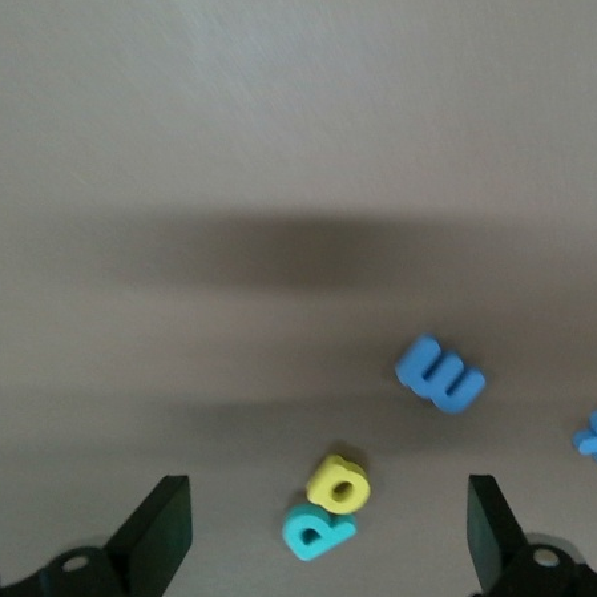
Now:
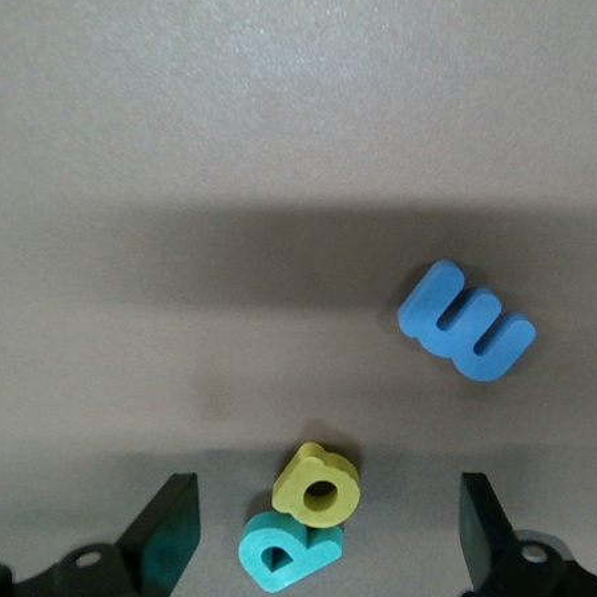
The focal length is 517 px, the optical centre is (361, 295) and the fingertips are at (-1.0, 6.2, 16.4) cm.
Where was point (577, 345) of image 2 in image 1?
[512, 387]
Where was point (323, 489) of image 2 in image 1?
[344, 487]
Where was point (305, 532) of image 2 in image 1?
[330, 517]
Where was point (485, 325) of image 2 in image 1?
[453, 376]
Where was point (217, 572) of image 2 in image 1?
[264, 548]
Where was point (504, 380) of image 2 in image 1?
[466, 412]
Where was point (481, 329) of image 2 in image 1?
[451, 379]
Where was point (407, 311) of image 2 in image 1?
[402, 369]
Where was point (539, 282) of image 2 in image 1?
[487, 348]
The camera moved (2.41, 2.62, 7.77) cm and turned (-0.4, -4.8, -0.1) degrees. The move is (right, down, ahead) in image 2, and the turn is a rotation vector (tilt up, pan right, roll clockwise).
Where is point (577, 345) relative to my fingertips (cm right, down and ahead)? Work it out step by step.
Match in image 1: (512, 387)
Lens distortion: small
Corrected for the turn = (512, 387) rotated by (0.4, 4.8, 0.1) degrees = (560, 386)
Parallax in y = 386 - 345 = 41 px
Pixels from centre = 386 - 295 = 91 px
Depth = (focal length * move down - pixels from centre * move ahead) / parallax = (517 * 2.62 - 91 * 7.77) / 41 = (1354.54 - 707.07) / 41 = 647.47 / 41 = 15.8 cm
Right of the camera = (x - centre x) * depth / focal length = (577 - 361) * 15.8 / 517 = 6.6 cm
Down from the camera = (y - centre y) * depth / focal length = (345 - 295) * 15.8 / 517 = 1.5 cm
Offset = (right, down, depth) - fingertips = (6.6, 1.5, 15.8) - (-1.0, 6.2, 16.4) = (7.6, -4.7, -0.6) cm
Is that point where the fingertips would close? no
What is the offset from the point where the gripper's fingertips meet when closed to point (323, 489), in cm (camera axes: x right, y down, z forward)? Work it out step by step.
Match in image 1: (344, 487)
Lens distortion: small
Corrected for the turn = (344, 487) rotated by (0.4, 4.8, 0.1) degrees = (387, 483)
Parallax in x = 387 - 323 = 64 px
Pixels from centre = 387 - 361 = 26 px
Depth = (focal length * move right - pixels from centre * move ahead) / parallax = (517 * 2.41 - 26 * 7.77) / 64 = (1245.97 - 202.02) / 64 = 1043.95 / 64 = 16.3 cm
Right of the camera = (x - centre x) * depth / focal length = (323 - 361) * 16.3 / 517 = -1.2 cm
Down from the camera = (y - centre y) * depth / focal length = (489 - 295) * 16.3 / 517 = 6.1 cm
Offset = (right, down, depth) - fingertips = (-1.2, 6.1, 16.3) - (-1.0, 6.2, 16.4) = (-0.2, -0.1, -0.1) cm
Is that point where the fingertips would close? yes
